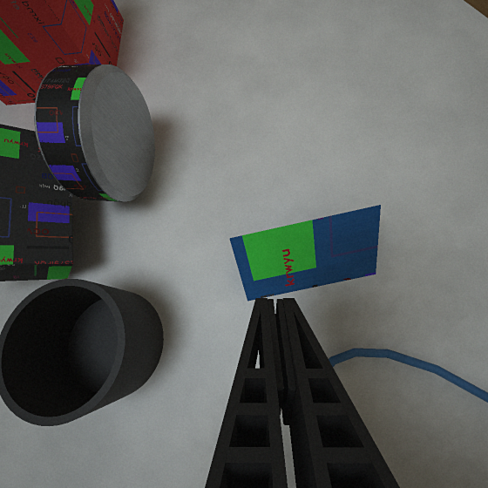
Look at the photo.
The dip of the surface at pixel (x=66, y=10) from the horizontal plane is 90 deg.
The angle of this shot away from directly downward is 17 deg.
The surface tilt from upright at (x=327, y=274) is 38 deg.
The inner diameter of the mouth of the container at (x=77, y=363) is 6 centimeters.
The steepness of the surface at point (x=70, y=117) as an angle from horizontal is 21 deg.
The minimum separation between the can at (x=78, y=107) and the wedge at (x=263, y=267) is 8 centimeters.
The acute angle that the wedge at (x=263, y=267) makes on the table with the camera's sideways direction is 11 deg.
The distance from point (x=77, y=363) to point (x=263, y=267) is 14 centimeters.
